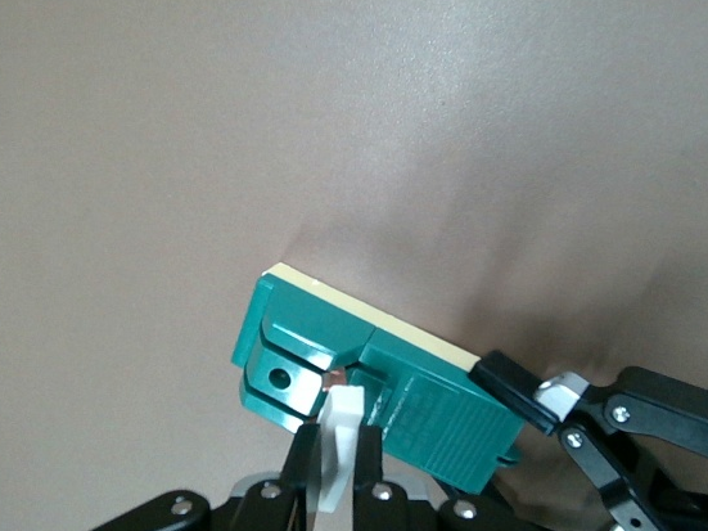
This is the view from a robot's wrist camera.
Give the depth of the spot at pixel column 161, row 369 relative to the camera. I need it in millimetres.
253 millimetres.
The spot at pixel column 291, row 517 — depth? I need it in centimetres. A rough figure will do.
11 centimetres.
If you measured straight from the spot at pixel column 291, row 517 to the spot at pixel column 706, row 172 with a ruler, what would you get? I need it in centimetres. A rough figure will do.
18 centimetres.
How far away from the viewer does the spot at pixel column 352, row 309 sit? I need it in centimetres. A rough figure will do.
21 centimetres.
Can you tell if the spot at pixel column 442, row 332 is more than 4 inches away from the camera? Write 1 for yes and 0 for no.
1
